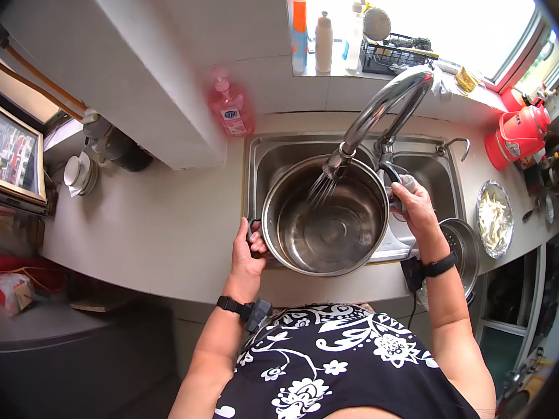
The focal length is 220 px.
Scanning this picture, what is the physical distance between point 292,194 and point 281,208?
0.051 m

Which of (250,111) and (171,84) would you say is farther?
(250,111)

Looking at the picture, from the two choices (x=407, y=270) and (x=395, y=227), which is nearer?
(x=407, y=270)

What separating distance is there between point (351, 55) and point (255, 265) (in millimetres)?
575

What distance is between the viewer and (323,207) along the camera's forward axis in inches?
23.11

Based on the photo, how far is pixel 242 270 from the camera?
0.407 metres

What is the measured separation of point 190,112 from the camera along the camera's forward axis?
15.93 inches

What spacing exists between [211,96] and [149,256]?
54.5 centimetres

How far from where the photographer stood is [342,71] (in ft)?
1.612

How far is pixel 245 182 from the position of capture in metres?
0.615

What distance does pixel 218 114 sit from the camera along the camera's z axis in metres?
0.529

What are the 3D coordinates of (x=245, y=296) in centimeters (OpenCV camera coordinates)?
(-6.3, 16.7, 38.7)

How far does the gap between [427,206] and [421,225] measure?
3.8 centimetres

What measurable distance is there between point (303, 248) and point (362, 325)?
0.984 feet

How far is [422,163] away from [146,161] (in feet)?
3.378

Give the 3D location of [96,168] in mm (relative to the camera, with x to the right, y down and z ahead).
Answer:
(-782, -166, 659)

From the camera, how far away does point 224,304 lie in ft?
1.224

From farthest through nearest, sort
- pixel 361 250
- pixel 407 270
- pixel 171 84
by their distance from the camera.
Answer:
1. pixel 361 250
2. pixel 407 270
3. pixel 171 84

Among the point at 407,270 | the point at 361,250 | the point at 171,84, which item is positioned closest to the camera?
the point at 171,84

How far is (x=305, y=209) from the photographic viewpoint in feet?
1.951

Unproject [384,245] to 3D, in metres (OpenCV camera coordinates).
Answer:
(0.309, 0.109, 0.572)

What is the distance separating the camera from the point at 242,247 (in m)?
0.429

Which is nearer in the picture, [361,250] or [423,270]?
[423,270]
